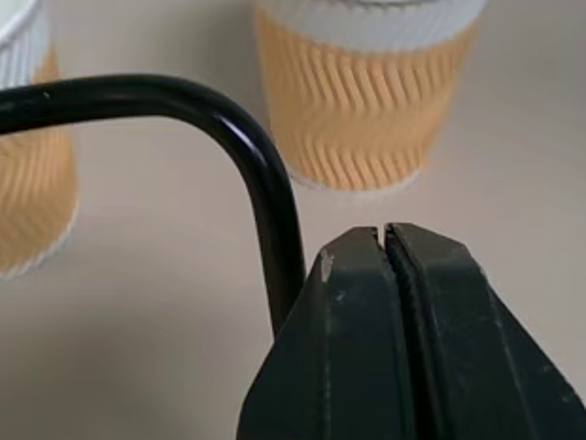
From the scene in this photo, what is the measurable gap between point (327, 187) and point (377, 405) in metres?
0.177

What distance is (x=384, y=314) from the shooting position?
7.2 centimetres

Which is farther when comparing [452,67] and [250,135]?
[452,67]

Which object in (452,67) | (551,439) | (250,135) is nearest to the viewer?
(551,439)

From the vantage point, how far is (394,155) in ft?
0.748

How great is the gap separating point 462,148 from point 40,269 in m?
0.142

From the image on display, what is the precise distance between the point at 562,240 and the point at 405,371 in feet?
0.583

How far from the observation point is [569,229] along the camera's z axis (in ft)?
0.758

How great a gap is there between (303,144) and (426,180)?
0.045 metres

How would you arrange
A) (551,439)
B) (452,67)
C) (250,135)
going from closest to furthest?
(551,439) < (250,135) < (452,67)

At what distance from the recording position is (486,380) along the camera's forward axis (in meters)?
0.065

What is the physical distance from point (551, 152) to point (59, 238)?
0.163 metres

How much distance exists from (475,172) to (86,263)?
12.8cm

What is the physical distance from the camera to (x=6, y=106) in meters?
0.101

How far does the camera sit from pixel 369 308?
0.239ft

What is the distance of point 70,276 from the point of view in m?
0.224

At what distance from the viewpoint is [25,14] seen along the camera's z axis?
17.3cm

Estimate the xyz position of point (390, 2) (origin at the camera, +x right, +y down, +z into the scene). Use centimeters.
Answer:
(2.4, -5.3, 18.0)

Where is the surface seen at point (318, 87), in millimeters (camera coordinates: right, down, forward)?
(7, -37, 206)

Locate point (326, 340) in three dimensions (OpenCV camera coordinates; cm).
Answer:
(0.3, 1.1, 6.9)

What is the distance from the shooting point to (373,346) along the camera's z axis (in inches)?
2.70

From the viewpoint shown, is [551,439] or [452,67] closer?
[551,439]
